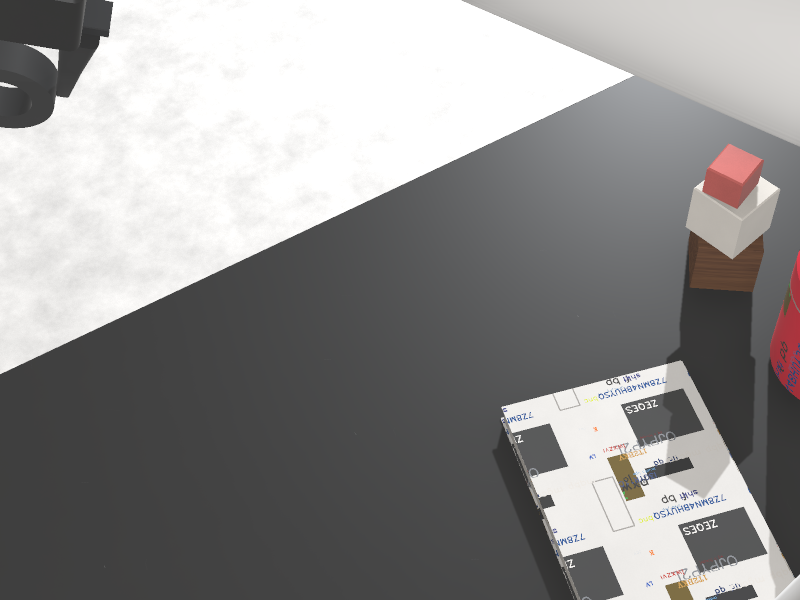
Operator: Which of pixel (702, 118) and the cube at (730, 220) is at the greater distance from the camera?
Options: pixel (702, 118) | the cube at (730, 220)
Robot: pixel (702, 118)
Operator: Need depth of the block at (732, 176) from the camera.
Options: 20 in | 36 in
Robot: 36 in
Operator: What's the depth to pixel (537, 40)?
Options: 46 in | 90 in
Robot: 90 in
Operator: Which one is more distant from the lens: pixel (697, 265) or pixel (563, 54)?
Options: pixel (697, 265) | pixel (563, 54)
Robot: pixel (563, 54)
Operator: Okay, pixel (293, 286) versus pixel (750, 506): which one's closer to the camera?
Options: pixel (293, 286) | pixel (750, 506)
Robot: pixel (750, 506)
